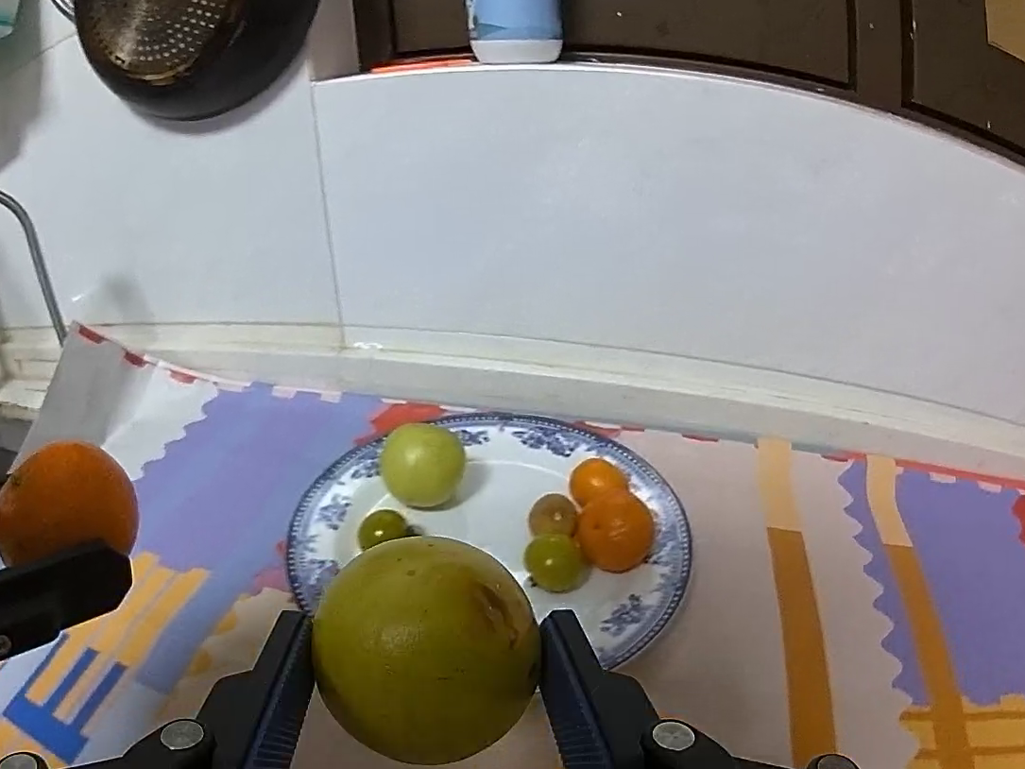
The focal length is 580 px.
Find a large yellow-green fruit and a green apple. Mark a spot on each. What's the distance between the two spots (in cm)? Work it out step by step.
Large yellow-green fruit: pixel (424, 649), depth ~ 9.7 cm
Green apple: pixel (421, 465), depth ~ 32.0 cm
Offset across the image ~ 3.2 cm
Depth offset = 32.0 - 9.7 = 22.3 cm
Straight-line distance = sqrt(offset across the image**2 + depth offset**2) = sqrt(3.2**2 + 22.3**2) = 22.5 cm
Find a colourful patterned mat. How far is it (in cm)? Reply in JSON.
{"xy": [889, 573], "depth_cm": 25.9}
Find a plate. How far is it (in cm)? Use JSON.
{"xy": [662, 573], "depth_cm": 27.3}
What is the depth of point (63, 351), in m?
0.405
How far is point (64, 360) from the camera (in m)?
0.406
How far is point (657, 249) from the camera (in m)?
0.324
